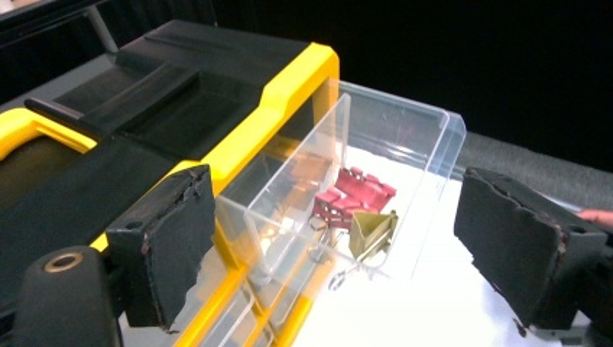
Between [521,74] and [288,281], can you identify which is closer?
[288,281]

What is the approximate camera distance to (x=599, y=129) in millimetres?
1082

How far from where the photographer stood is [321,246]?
0.14 m

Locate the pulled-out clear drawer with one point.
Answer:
(404, 166)

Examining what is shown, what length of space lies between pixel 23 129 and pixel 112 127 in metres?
0.07

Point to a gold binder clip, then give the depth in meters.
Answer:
(370,230), 0.194 meters

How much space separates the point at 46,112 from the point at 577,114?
142.2 centimetres

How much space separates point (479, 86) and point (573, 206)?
557 millimetres

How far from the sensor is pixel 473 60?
1111 millimetres

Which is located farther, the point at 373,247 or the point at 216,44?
the point at 216,44

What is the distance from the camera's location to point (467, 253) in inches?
17.32

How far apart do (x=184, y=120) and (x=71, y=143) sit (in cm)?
6.3

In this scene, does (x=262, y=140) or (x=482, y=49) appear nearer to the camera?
(x=262, y=140)

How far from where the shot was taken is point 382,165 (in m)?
0.24

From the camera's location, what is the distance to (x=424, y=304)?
39.8cm

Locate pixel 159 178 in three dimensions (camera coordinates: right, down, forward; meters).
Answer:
(-0.064, 0.002, 0.138)

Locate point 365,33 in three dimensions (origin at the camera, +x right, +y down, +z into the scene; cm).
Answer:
(23.0, -55.0, 122.8)

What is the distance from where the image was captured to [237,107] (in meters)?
0.18

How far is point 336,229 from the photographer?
225mm
